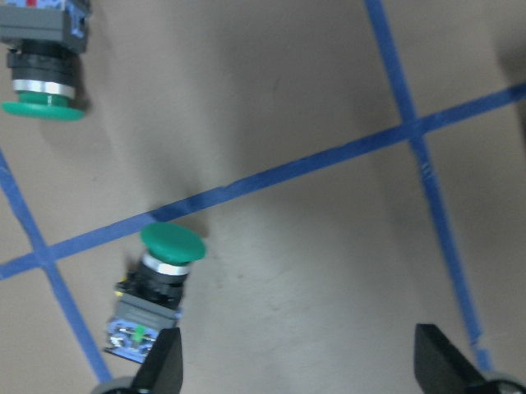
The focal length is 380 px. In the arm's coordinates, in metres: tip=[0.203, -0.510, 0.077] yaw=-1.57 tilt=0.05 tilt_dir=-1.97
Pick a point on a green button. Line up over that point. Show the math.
Green button: pixel (170, 242)
Spot straight below the gripper: (279, 270)
Offset right in the picture: about -0.062 m
Offset up in the picture: about 0.028 m
Picture right, in the arm's axes = (cos(yaw), sin(yaw)) = (cos(-1.57), sin(-1.57)) = (0.001, -1.000)
Picture up, in the arm's axes = (-sin(yaw), cos(yaw)) = (1.000, 0.001)
Move = offset right * picture right + offset up * picture up = -0.062 * (0.001, -1.000) + 0.028 * (1.000, 0.001) = (0.028, 0.062) m
Goal = tip + move = (0.203, -0.510) + (0.028, 0.062) = (0.231, -0.448) m
Length of the move = sqrt(0.028^2 + 0.062^2) = 0.068 m
Lined up before moving (within 0.02 m)? 0.068 >= 0.02, so no
